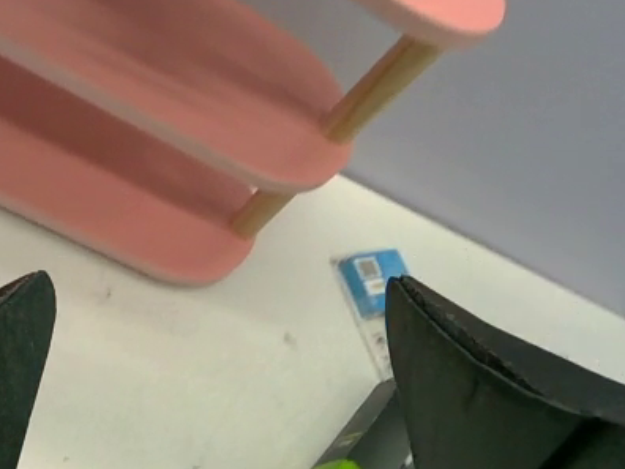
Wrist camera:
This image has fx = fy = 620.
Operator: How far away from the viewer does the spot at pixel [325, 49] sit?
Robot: 671 millimeters
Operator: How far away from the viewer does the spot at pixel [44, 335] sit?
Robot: 138 millimeters
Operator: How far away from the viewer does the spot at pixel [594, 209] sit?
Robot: 852 millimeters
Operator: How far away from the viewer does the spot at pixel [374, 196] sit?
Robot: 833 millimeters
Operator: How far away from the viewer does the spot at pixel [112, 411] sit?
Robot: 498 millimeters
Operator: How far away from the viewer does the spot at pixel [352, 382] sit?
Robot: 659 millimeters
